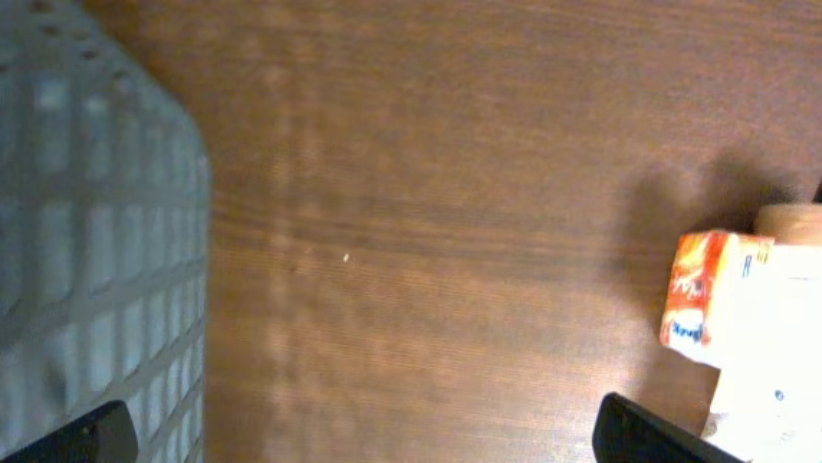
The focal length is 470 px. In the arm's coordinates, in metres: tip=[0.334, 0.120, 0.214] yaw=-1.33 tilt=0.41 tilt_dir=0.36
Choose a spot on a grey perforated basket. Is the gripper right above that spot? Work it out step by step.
Grey perforated basket: at (58, 177)
Where the gripper would land: (384, 293)
Error right in the picture ≈ -0.094 m
Error up in the picture ≈ 0.056 m
Picture right, in the arm's axes = (cos(yaw), sin(yaw)) = (cos(-1.33), sin(-1.33)) = (0.238, -0.971)
Picture up, in the arm's axes = (-sin(yaw), cos(yaw)) = (0.971, 0.238)
Move = error right · picture right + error up · picture up = -0.094 · (0.238, -0.971) + 0.056 · (0.971, 0.238) = (0.032, 0.105) m
Goal = tip + move = (0.334, 0.120) + (0.032, 0.105) = (0.366, 0.225) m
Length of the move = √(0.032² + 0.105²) = 0.110 m
Lined up (within 0.02 m)? 0.110 ≥ 0.02, so no
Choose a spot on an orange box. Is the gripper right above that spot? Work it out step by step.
Orange box: at (722, 258)
Where the gripper would land: (384, 293)
Error right in the picture ≈ 0.194 m
Error up in the picture ≈ 0.028 m
Picture right, in the arm's axes = (cos(yaw), sin(yaw)) = (cos(-1.33), sin(-1.33)) = (0.238, -0.971)
Picture up, in the arm's axes = (-sin(yaw), cos(yaw)) = (0.971, 0.238)
Move = error right · picture right + error up · picture up = 0.194 · (0.238, -0.971) + 0.028 · (0.971, 0.238) = (0.073, -0.182) m
Goal = tip + move = (0.334, 0.120) + (0.073, -0.182) = (0.407, -0.062) m
Length of the move = √(0.073² + (-0.182)²) = 0.196 m
Lined up (within 0.02 m)? 0.196 ≥ 0.02, so no
